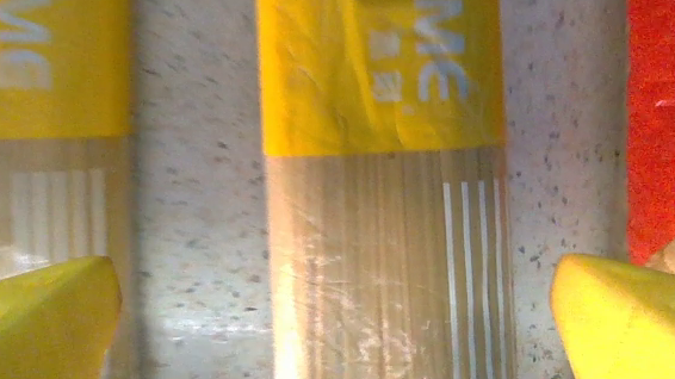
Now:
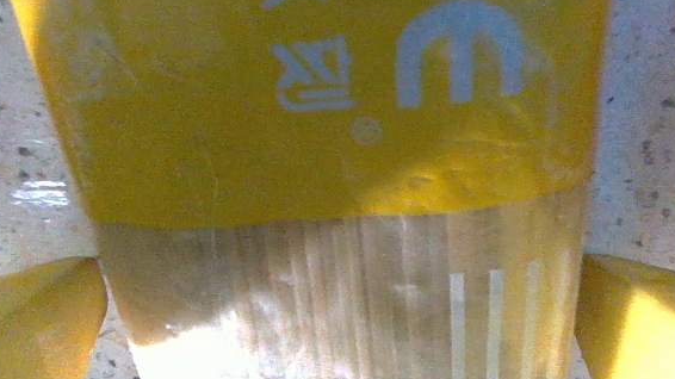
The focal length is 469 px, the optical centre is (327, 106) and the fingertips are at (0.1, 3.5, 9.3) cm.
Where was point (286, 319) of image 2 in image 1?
[365, 208]
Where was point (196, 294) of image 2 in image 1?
[322, 193]
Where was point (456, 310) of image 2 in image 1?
[447, 204]
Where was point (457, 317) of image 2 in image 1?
[447, 208]
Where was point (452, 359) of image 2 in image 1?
[446, 233]
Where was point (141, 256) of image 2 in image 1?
[299, 173]
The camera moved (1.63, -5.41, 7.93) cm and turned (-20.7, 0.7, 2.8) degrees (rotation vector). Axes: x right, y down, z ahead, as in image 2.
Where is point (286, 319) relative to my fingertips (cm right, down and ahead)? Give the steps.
In image 1: (365, 208)
Lens distortion: small
Without the rotation = (365, 208) rotated by (20.7, -0.7, -2.8) degrees = (359, 35)
Shift in y = 35 − 319 = -284 px
Pixels from centre = 35 − 106 = -71 px
Depth = (focal length × move down − pixels from centre × move ahead) ÷ shift = (469 × (-5.41) − (-71) × 7.93) ÷ (-284) = (-2537.29 − (-563.03)) ÷ (-284) = -1974.26 ÷ (-284) = 7.0 cm
Right of the camera = (x − centre x) × depth ÷ focal length = (286 − 327) × 7.0 ÷ 469 = -0.6 cm
Down from the camera = (y − centre y) × depth ÷ focal length = (319 − 106) × 7.0 ÷ 469 = 3.2 cm
Offset = (right, down, depth) − fingertips = (-0.6, 3.2, 7.0) − (0.1, 3.5, 9.3) = (-0.7, -0.3, -2.3) cm
Between the fingers? maybe
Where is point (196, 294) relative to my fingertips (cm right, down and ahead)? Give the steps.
In image 1: (322, 193)
Lens distortion: small
Without the rotation = (322, 193) rotated by (20.7, -0.7, -2.8) degrees = (316, 22)
Shift in y = 22 − 294 = -272 px
Pixels from centre = 22 − 106 = -84 px
Depth = (focal length × move down − pixels from centre × move ahead) ÷ shift = (469 × (-5.41) − (-84) × 7.93) ÷ (-272) = (-2537.29 − (-666.12)) ÷ (-272) = -1871.17 ÷ (-272) = 6.9 cm
Right of the camera = (x − centre x) × depth ÷ focal length = (196 − 327) × 6.9 ÷ 469 = -1.9 cm
Down from the camera = (y − centre y) × depth ÷ focal length = (294 − 106) × 6.9 ÷ 469 = 2.8 cm
Offset = (right, down, depth) − fingertips = (-1.9, 2.8, 6.9) − (0.1, 3.5, 9.3) = (-2.0, -0.7, -2.4) cm
Between the fingers? maybe
